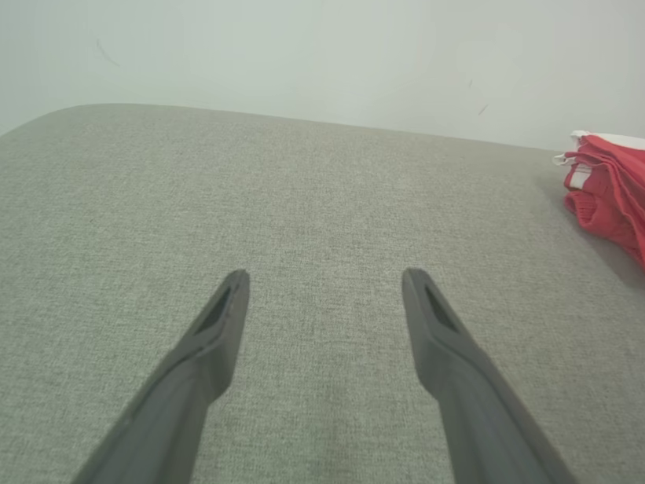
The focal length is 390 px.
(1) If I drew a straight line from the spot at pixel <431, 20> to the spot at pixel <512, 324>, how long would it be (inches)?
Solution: 19.9 inches
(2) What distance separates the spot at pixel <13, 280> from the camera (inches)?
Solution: 8.0 inches
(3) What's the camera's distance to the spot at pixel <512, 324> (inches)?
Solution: 8.3 inches
